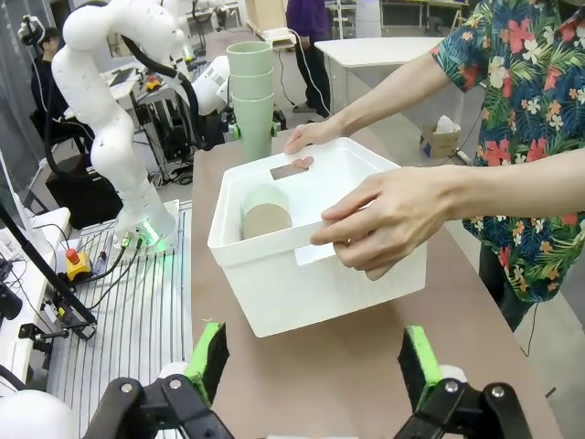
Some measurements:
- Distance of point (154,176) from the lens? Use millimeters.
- About 2485 millimeters.
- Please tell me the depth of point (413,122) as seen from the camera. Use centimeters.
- Somewhere near 286.7 centimeters.
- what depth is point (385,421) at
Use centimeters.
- Looks like 44.8 centimeters.
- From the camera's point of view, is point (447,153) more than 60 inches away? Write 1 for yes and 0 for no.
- 1
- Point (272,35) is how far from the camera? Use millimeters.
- 2040 millimeters, roughly.
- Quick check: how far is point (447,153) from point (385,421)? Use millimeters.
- ~2396 millimeters
